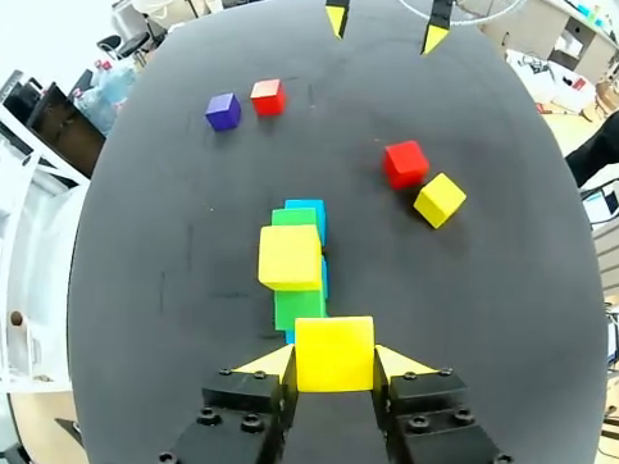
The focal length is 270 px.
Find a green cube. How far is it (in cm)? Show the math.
Position in the image: (305, 304)
Endpoints: (274, 311), (324, 309)
Apparent size = sqrt((324 - 274)^2 + (311 - 309)^2) = 50 px
True size ≈ 3.1 cm
Depth = focal length * true size / apparent size = 270 * 3.1 / 50 = 16.7 cm
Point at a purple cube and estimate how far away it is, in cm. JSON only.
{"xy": [223, 113], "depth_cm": 25.7}
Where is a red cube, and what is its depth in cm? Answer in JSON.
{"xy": [268, 99], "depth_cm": 26.1}
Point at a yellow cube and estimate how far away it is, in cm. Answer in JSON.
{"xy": [335, 346], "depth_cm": 9.9}
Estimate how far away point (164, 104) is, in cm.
31.0
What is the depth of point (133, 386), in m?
0.20
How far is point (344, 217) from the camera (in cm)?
24.2
